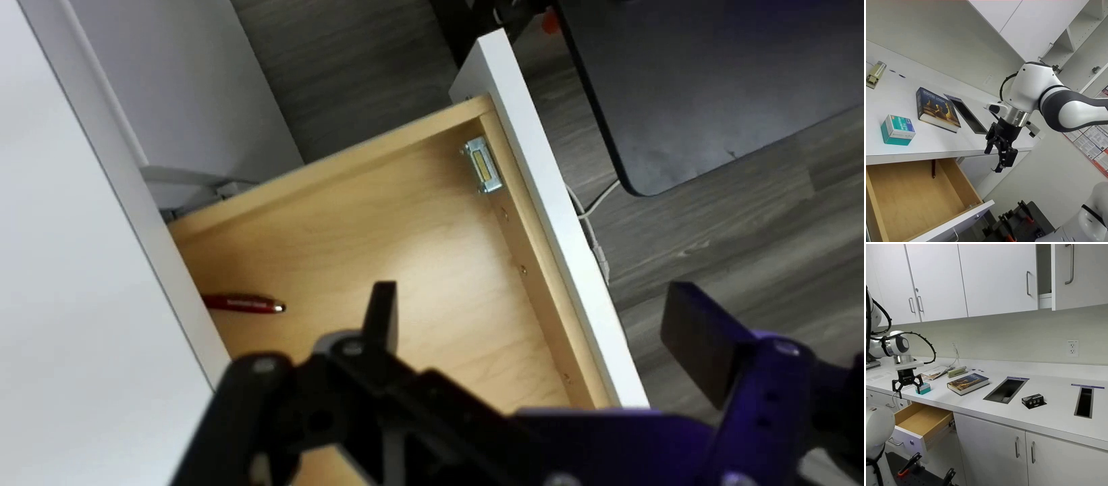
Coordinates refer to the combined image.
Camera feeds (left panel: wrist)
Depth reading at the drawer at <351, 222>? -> 0.414 meters
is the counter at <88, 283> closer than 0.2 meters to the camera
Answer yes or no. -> no
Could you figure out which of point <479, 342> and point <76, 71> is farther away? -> point <479, 342>
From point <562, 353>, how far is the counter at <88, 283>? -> 0.319 meters
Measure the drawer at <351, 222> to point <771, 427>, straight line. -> 0.358 meters
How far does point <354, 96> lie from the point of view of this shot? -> 1.064 meters
